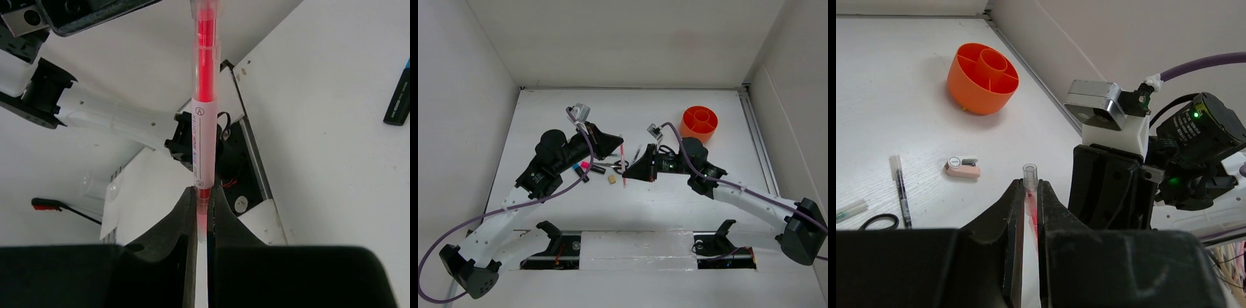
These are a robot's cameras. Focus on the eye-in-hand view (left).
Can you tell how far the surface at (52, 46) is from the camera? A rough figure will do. 0.65 metres
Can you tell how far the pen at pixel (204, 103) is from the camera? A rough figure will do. 0.10 metres
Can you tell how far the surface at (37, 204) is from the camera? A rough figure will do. 1.07 metres
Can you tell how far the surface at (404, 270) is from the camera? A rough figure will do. 0.28 metres
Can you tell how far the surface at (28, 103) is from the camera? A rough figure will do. 0.45 metres
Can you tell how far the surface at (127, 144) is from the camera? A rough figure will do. 0.90 metres
